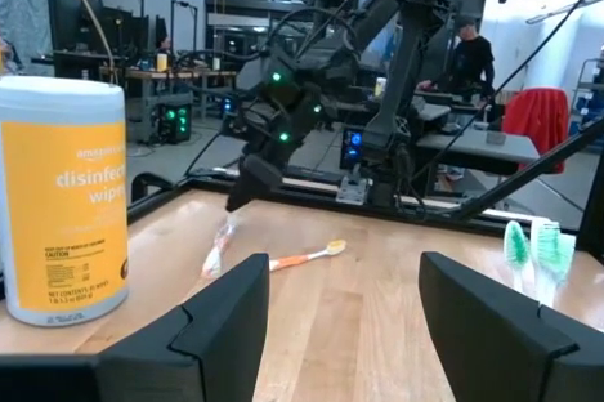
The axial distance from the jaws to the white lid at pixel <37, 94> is 0.22 metres.
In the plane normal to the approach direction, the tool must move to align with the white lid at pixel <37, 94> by 0.21 metres to the left and 0.02 metres up.
